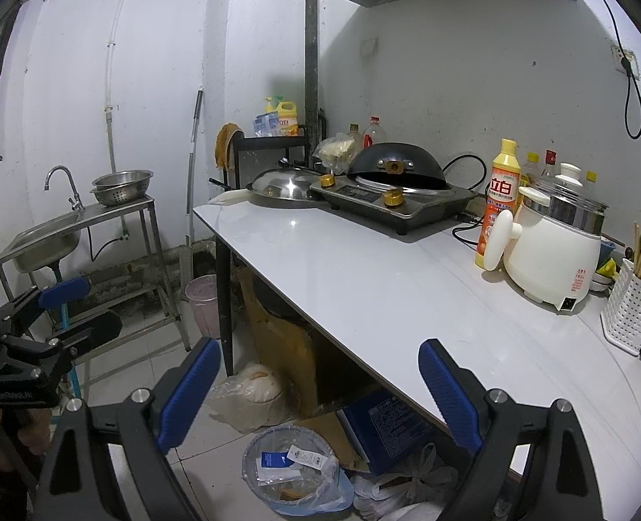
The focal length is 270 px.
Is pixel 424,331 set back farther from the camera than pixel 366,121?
no
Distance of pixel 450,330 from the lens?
~0.286 metres
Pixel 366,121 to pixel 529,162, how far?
~0.691 metres
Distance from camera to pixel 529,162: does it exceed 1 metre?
no
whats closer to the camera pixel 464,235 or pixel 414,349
pixel 414,349
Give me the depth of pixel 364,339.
~0.280 metres
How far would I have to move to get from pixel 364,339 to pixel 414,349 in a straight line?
~0.057 metres
